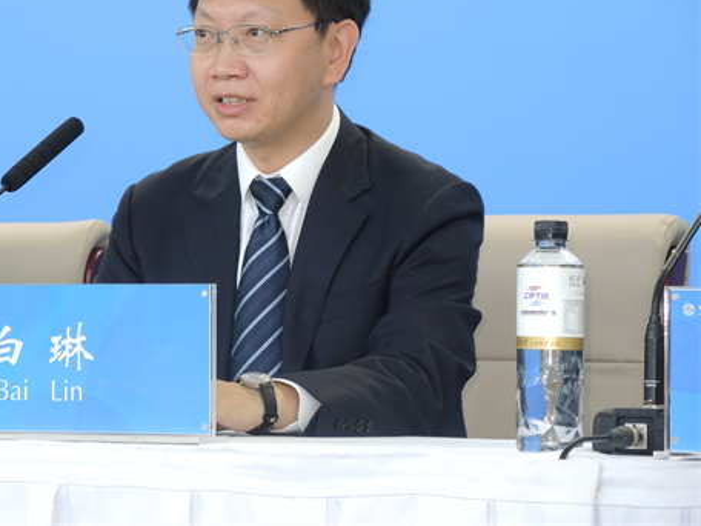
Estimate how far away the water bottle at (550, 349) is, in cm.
340.0
